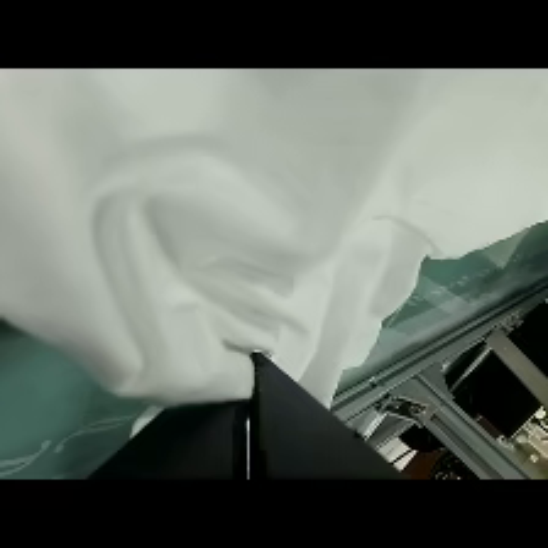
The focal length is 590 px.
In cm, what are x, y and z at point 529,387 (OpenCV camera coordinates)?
(27.5, 10.5, 58.9)

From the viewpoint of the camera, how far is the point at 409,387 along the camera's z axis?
44.6 cm

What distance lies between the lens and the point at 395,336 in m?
0.375

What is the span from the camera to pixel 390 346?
1.256 feet

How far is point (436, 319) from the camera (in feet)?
1.392

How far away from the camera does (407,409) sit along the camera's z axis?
0.447 metres

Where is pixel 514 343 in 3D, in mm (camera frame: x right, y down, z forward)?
(262, 61, 594)

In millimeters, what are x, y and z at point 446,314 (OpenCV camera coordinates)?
(141, 23, 434)

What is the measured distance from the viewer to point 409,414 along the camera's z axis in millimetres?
449

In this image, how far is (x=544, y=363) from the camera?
0.596 meters

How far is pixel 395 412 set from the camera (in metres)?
0.437

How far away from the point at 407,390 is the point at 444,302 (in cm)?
8.0

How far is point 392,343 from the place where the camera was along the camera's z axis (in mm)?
381
